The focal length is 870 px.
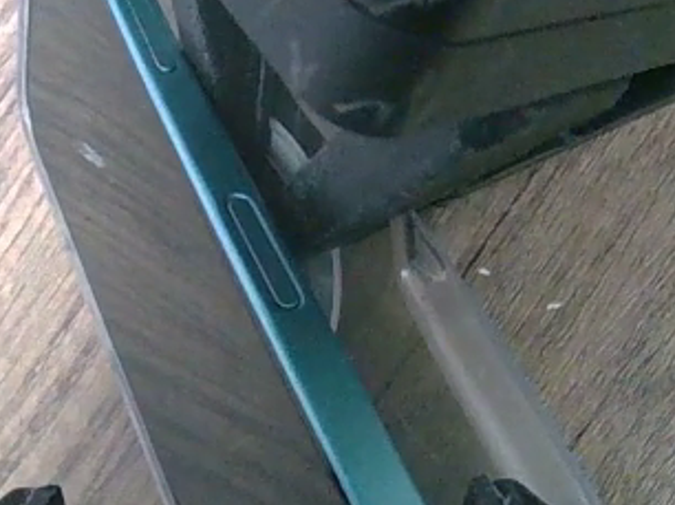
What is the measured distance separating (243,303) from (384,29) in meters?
0.054

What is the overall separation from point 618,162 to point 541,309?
2.9 cm

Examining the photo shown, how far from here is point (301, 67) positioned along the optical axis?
0.185ft

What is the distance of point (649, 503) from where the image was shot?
0.136 metres

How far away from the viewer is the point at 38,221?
0.649ft

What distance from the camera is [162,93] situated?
114mm

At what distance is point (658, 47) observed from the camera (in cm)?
7.5

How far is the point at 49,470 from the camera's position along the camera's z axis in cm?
17.6

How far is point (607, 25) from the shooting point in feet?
0.211

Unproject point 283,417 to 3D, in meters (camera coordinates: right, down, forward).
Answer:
(-0.006, 0.018, 0.097)

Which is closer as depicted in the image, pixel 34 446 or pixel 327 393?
pixel 327 393

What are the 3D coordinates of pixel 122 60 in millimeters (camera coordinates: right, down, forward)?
(-31, -28, 123)

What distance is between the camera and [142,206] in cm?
12.9

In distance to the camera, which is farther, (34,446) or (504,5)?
(34,446)

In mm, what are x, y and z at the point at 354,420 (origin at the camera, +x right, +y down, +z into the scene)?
(2, 17, 91)

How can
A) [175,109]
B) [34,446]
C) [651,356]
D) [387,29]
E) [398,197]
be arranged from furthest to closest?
[34,446], [651,356], [175,109], [398,197], [387,29]

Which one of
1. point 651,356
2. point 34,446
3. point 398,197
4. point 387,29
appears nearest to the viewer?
point 387,29

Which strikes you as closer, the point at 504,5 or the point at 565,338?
the point at 504,5

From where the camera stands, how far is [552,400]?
0.476 ft

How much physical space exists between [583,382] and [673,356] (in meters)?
0.014

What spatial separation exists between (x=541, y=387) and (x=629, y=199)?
0.115 feet

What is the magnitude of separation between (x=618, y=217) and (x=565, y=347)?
0.078 feet

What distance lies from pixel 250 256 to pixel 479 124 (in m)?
0.035
